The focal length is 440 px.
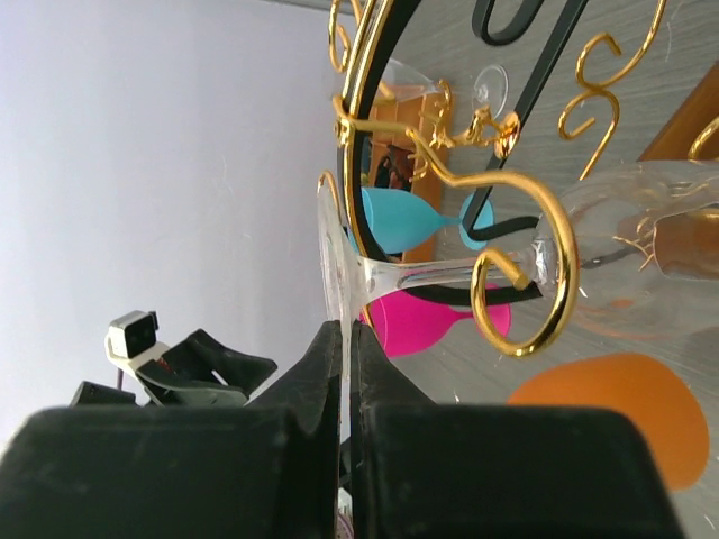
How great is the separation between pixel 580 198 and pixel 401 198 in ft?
1.18

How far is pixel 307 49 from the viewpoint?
0.81 m

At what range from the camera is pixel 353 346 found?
0.375ft

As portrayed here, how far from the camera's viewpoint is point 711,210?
150mm

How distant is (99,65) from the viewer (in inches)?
27.96

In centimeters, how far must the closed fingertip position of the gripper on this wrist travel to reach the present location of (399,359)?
69.2

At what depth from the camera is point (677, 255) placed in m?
0.15

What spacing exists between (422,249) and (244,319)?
41.8 centimetres

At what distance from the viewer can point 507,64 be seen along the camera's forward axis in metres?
0.52

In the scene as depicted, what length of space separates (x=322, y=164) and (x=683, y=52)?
62.9cm

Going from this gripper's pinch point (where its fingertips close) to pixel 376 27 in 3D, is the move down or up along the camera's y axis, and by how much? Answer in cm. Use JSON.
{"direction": "up", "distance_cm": 11.4}

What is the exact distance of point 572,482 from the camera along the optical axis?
3.1 cm

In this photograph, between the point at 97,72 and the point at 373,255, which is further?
the point at 97,72

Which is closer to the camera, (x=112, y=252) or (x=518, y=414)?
(x=518, y=414)

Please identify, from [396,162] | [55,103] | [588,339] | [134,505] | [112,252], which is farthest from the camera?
[112,252]

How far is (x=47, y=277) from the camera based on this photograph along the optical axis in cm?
76.1

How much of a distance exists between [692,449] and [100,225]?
0.84 metres

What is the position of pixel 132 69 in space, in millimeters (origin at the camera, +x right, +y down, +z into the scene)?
(-369, -342, 727)

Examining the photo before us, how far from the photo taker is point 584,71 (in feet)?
1.36

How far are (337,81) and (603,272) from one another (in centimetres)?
79.5

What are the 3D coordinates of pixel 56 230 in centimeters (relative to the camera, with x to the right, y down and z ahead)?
(-50.8, -7.5, 74.8)

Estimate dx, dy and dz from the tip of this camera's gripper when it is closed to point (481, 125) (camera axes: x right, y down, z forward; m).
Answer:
(0.064, -0.090, 0.062)

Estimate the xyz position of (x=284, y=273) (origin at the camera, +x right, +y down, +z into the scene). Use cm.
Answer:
(-14.1, -0.3, 91.0)

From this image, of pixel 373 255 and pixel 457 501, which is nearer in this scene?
pixel 457 501

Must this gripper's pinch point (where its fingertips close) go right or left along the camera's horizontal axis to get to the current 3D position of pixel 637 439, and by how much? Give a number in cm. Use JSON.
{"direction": "right", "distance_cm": 2.4}

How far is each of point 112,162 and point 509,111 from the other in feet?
2.11

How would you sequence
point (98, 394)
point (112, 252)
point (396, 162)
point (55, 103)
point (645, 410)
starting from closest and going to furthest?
1. point (645, 410)
2. point (98, 394)
3. point (396, 162)
4. point (55, 103)
5. point (112, 252)
